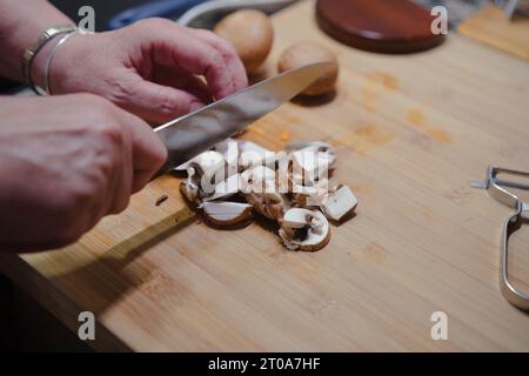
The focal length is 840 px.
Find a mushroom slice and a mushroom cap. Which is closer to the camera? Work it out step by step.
Mushroom slice: pixel (226, 213), depth ≈ 68.6 cm
Mushroom cap: pixel (248, 35), depth ≈ 82.3 cm
Comparison: 68.6 < 82.3
Closer: mushroom slice
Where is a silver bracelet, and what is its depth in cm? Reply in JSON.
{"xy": [38, 48], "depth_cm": 73.6}
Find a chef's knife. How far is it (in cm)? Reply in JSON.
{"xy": [230, 114], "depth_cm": 71.0}
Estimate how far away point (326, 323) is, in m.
0.632
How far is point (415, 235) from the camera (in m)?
0.698
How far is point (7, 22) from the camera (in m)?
0.739
